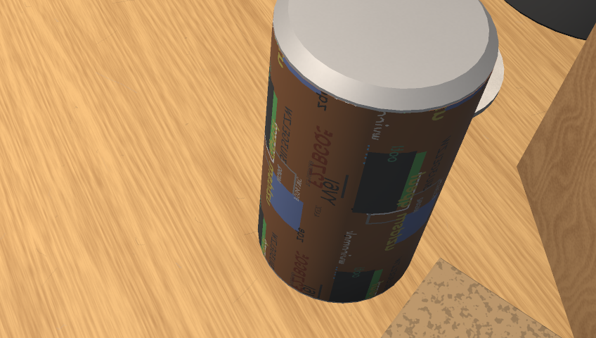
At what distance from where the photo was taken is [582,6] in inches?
14.49

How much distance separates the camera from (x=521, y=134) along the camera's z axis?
13.47 inches

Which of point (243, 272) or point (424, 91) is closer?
point (424, 91)

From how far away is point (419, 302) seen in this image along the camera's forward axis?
25.9cm

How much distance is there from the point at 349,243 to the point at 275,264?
4.6 centimetres

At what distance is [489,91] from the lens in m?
0.35

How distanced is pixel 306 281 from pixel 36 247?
0.11m

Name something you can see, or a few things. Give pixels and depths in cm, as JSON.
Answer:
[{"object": "can", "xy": [364, 134], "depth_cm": 19.3}]

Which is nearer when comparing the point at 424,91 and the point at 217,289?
the point at 424,91

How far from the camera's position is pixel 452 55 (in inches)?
7.59

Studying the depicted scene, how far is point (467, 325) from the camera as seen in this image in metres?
0.26

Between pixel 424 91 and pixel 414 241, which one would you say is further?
pixel 414 241

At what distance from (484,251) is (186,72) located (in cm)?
16.5

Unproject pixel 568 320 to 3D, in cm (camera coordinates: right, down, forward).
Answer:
(10.9, 6.1, 28.3)

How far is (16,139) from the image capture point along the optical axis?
0.32 m

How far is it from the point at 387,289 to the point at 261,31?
0.525 ft

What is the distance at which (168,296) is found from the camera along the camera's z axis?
0.28 meters

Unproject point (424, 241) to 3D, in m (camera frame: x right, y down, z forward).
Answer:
(0.054, 0.031, 0.301)
